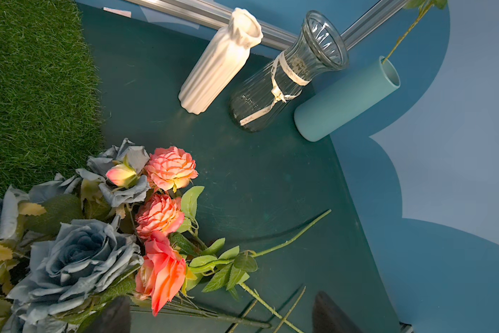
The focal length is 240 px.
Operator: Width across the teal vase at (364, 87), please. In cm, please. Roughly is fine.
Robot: 8 centimeters
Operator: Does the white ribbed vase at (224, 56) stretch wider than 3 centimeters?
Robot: Yes
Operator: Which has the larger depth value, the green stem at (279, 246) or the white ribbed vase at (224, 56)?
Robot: The green stem
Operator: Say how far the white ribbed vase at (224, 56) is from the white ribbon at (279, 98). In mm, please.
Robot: 126 millimeters
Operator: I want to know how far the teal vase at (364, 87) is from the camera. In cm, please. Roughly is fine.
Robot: 47 centimeters
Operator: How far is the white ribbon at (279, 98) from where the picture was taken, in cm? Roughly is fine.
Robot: 41 centimeters
